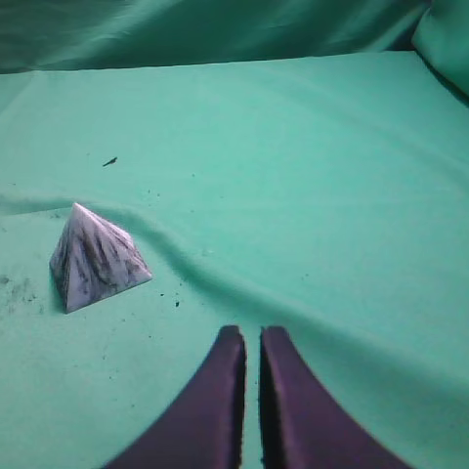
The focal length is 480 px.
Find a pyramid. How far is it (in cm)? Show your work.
Location: (97, 263)
Endpoints: (73, 205), (110, 295)
Apparent size = sqrt((110 - 73)**2 + (295 - 205)**2) = 97 px
Physical size ~ 6.4 cm
Distance from the camera = focal length * physical size / apparent size = 480 * 6.4 / 97 = 31.7 cm
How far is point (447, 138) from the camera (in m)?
0.469
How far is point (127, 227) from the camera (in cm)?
37.4
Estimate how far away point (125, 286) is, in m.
0.318
